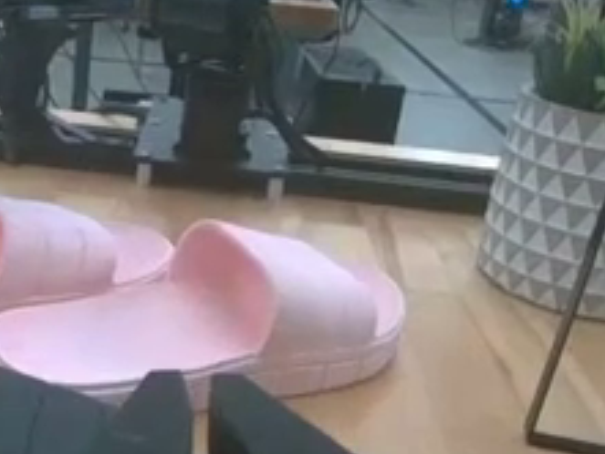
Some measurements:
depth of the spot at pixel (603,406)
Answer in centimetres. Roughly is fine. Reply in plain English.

I'd say 50 cm.

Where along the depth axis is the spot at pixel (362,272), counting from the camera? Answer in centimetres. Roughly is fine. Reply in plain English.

The depth is 56 cm.

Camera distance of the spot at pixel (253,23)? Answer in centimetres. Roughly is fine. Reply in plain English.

Looks like 69 cm.

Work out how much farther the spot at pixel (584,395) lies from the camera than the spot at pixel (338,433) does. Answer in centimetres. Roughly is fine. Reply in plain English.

The gap is 8 cm.

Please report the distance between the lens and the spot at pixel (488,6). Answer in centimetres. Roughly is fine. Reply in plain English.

It's 402 cm away.

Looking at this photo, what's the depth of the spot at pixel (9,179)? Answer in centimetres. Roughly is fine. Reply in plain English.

Its depth is about 68 cm.

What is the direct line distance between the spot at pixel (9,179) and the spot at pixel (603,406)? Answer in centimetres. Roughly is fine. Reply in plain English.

Around 44 cm.

